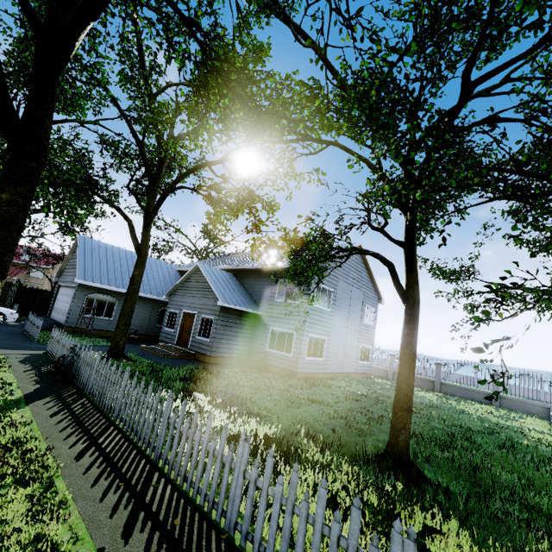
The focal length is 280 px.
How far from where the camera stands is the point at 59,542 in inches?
115

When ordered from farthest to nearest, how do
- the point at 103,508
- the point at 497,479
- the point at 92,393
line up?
the point at 92,393 → the point at 497,479 → the point at 103,508

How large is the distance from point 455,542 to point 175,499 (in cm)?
407

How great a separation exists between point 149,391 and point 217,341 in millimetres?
10169

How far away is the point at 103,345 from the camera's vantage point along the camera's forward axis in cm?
1523

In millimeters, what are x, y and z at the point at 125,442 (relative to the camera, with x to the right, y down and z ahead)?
(-2839, 3149, 5207)

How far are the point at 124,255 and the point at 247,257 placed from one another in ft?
31.5

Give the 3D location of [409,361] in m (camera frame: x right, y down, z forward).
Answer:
(3.10, 2.00, 6.43)

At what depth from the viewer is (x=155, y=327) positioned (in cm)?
2119

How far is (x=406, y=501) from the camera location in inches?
177

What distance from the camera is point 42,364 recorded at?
31.5 ft

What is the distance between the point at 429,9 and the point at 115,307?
21011 mm

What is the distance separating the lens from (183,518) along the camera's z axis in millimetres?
3541

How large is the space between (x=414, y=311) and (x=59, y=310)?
2273cm

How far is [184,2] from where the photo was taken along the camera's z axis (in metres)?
7.79

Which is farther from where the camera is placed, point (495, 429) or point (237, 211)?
point (495, 429)

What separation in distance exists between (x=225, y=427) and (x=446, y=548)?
129 inches

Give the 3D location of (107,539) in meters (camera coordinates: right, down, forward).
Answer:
(-1.85, 2.89, 3.03)

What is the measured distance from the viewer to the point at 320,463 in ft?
16.3

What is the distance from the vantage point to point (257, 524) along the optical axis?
3.23m

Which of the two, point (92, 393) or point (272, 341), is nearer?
point (92, 393)

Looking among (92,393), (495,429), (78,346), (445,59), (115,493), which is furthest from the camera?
(495,429)

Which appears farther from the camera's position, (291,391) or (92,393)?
(291,391)
